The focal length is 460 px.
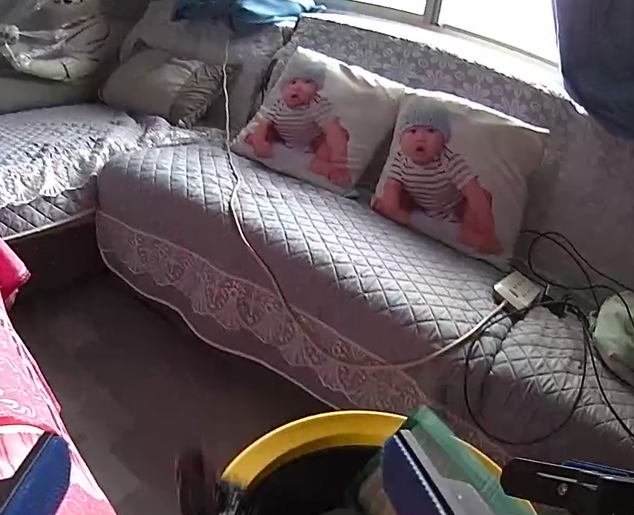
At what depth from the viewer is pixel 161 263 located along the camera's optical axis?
38.10 inches

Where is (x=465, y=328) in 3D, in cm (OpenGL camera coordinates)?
(24.5, -10.8, -71.1)

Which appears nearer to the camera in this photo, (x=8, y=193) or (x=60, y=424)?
(x=60, y=424)

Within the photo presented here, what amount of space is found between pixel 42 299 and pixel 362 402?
0.928m

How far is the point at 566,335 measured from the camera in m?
0.803

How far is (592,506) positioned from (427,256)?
0.823 metres

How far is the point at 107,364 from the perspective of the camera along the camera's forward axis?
39.19 inches

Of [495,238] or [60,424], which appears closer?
[60,424]

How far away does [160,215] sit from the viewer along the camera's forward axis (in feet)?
3.105

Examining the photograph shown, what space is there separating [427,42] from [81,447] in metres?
1.437

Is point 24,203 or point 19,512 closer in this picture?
point 19,512

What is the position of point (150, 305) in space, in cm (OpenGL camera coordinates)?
(-45.0, -12.6, -117.6)

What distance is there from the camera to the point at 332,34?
1.399m

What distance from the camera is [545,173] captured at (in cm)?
111.0

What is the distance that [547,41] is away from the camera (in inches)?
56.82

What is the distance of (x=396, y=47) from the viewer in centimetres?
131.2

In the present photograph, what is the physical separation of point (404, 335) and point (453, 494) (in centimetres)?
62.7

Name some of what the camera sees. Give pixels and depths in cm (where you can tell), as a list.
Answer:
- green packet (432, 420)
- yellow-rimmed bin (302, 431): 31.8 cm
- grey quilted corner sofa (341, 245): 86.6 cm
- power strip (518, 290): 88.7 cm
